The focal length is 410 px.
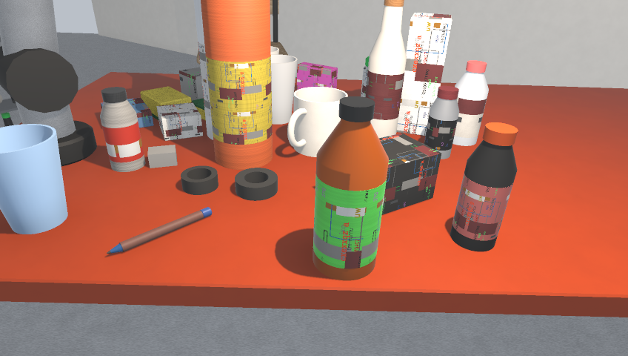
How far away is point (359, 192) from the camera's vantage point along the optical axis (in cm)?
35.3

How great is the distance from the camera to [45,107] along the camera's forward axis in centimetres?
55.3

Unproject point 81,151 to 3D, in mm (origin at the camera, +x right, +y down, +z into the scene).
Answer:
(-341, -38, 600)

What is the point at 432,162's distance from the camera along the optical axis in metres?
0.510

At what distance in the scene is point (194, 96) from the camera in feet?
2.682

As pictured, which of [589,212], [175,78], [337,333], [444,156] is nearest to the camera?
[589,212]

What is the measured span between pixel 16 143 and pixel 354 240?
1.278ft

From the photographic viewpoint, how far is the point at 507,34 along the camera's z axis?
2425mm

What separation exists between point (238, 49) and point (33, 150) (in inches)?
9.96

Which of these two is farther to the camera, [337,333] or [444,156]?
[337,333]

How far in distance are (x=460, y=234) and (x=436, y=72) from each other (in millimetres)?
334

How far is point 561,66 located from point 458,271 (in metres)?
2.409

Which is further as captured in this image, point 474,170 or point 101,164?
point 101,164

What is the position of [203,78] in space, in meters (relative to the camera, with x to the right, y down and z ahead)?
(-0.175, -0.158, 0.649)

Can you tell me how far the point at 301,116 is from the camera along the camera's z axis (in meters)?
0.623

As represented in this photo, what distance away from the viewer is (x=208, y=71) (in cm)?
55.1

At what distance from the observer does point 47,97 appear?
55.0 centimetres
